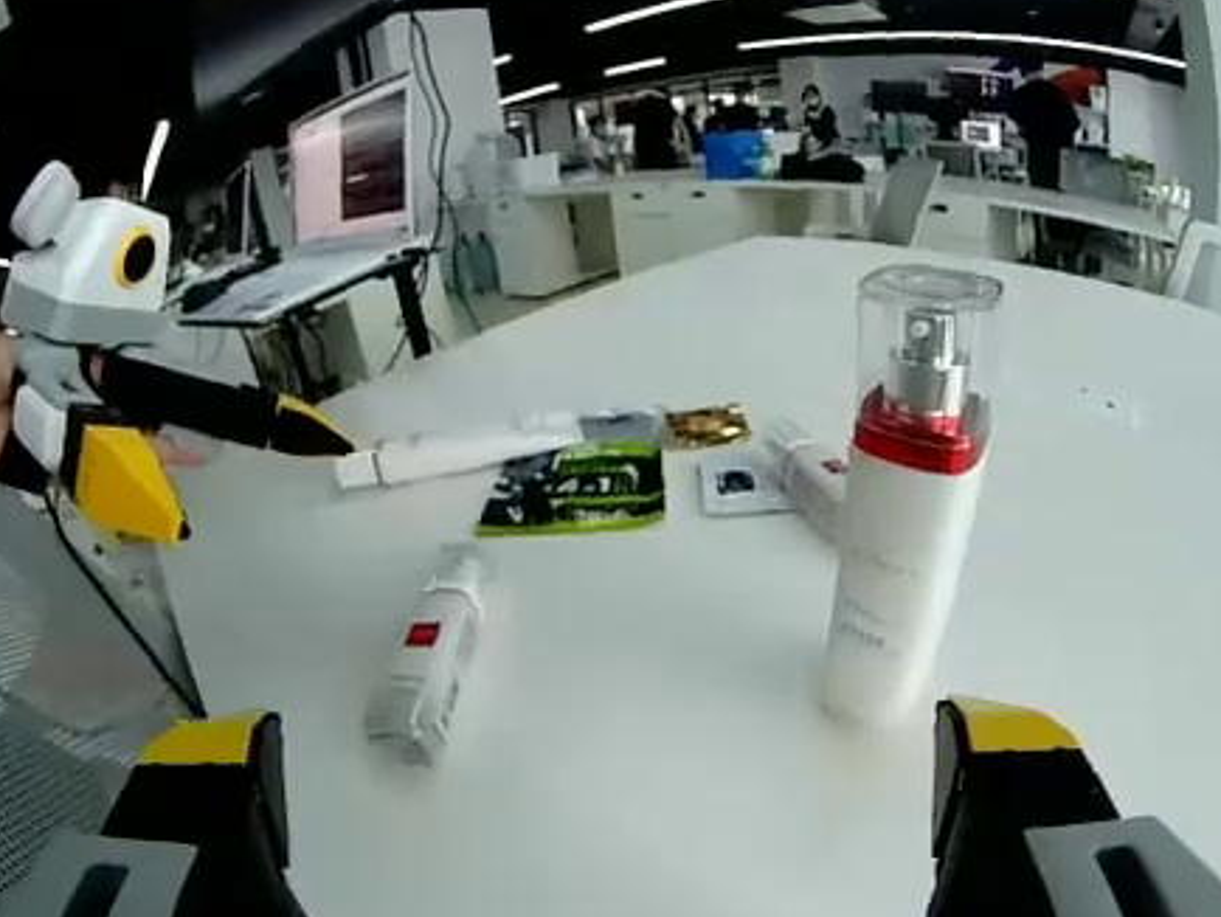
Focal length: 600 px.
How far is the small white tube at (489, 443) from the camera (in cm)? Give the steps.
Physical size: about 19.2 cm
Edge pixels: (335, 472), (581, 427)
Apparent size = sqrt((581 - 335)^2 + (472 - 427)^2) = 250 px
Distance = focal length * physical size / apparent size = 600 * 19.2 / 250 = 46.1 cm
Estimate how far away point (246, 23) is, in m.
0.590
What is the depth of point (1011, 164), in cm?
353.9
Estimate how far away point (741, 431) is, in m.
0.428
